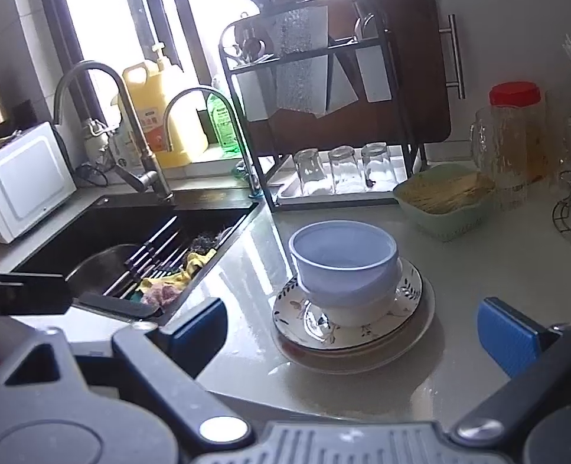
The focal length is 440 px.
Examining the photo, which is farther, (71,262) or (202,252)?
(71,262)

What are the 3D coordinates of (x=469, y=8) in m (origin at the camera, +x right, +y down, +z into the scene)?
(0.307, -0.384, 0.631)

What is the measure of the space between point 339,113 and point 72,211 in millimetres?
926

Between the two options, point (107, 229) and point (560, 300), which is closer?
point (560, 300)

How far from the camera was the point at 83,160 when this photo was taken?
4.601ft

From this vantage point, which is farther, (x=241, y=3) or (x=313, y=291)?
(x=241, y=3)

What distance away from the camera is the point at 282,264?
0.693m

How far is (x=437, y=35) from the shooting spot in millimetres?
658

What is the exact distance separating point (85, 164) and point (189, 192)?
0.508 meters

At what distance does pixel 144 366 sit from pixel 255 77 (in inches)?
27.34

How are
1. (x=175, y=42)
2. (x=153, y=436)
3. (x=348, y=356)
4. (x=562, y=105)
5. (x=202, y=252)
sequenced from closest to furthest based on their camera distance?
(x=153, y=436), (x=348, y=356), (x=562, y=105), (x=202, y=252), (x=175, y=42)

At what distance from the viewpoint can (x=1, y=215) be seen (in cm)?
109.4

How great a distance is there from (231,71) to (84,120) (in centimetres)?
95.6

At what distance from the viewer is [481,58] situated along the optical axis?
26.27 inches

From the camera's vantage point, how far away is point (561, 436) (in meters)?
0.048

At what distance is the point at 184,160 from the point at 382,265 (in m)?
0.820

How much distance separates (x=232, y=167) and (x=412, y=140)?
50.4 cm

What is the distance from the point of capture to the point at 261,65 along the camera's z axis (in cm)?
68.4

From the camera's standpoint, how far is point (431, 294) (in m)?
0.486

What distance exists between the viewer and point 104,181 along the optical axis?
134.3cm

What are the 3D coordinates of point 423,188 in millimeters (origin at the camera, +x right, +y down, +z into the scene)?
(214, -68, 657)

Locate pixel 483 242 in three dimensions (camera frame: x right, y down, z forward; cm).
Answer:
(28.2, 1.9, 58.3)

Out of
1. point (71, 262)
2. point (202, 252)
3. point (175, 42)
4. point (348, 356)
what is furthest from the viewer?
point (71, 262)
